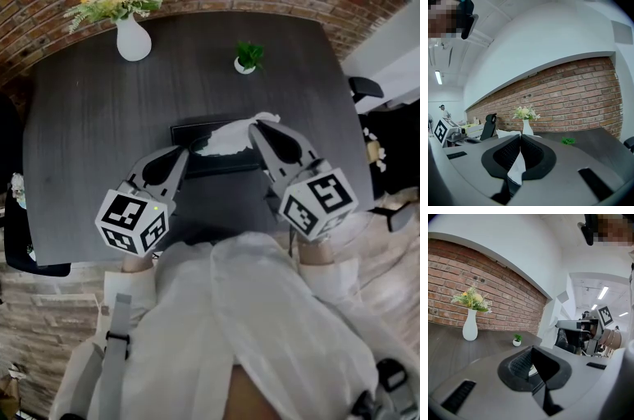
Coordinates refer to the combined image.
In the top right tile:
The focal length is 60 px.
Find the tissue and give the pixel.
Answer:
[515,168]

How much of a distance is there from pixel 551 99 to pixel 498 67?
888 mm

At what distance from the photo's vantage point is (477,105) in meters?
1.45

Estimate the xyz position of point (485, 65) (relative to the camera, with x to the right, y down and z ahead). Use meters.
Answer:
(-0.972, -0.848, 0.982)

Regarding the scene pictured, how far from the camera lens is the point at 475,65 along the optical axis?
129.8cm

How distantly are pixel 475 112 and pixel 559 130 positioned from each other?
237.4 cm

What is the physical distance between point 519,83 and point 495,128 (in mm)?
980

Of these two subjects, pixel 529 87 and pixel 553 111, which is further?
pixel 529 87

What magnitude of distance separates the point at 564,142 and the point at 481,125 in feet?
4.70

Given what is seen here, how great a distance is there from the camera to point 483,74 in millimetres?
1010

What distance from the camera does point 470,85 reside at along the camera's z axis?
148.1cm

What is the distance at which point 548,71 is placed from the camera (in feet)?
2.05

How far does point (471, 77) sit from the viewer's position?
4.710 feet

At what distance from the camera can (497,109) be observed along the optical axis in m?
0.99

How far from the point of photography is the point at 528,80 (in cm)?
72.8

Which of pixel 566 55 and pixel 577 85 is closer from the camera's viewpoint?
pixel 566 55

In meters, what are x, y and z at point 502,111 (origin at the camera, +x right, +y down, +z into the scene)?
(-0.480, 0.139, 0.937)
